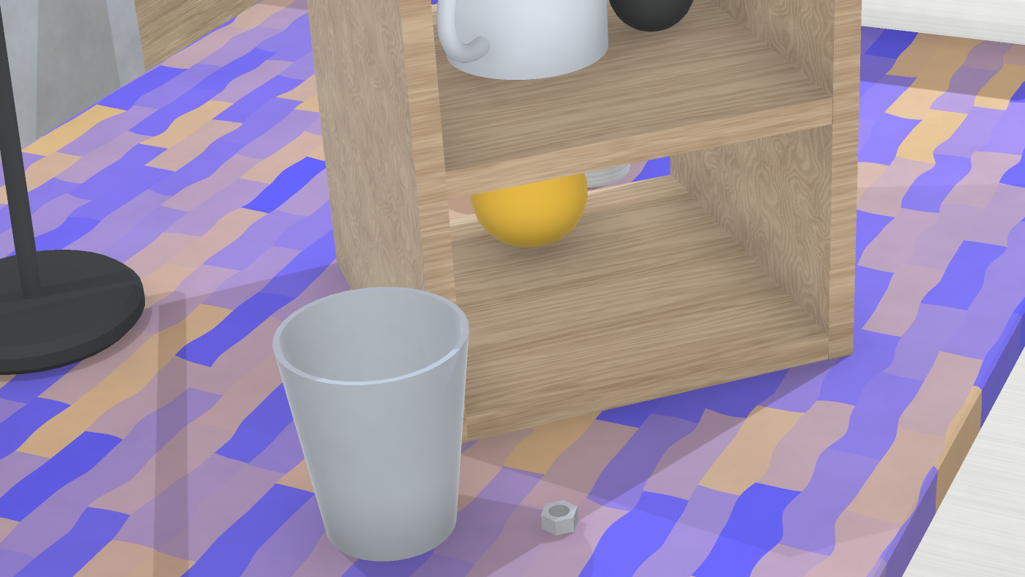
Which object lies further away from the lens, the spot at pixel (x=617, y=367) or the cup near (x=379, y=427)? Tell me briefly. The spot at pixel (x=617, y=367) is deeper.
Estimate how far from the lens the spot at pixel (x=170, y=252) is. Round it. Tell me briefly. 1.25 m or so.
Is the camera closer to the spot at pixel (x=867, y=211) than to the spot at pixel (x=470, y=411)? no
Please identify which of the spot at pixel (x=321, y=211) and the spot at pixel (x=527, y=370) is nearest the camera. Tell me briefly. the spot at pixel (x=527, y=370)
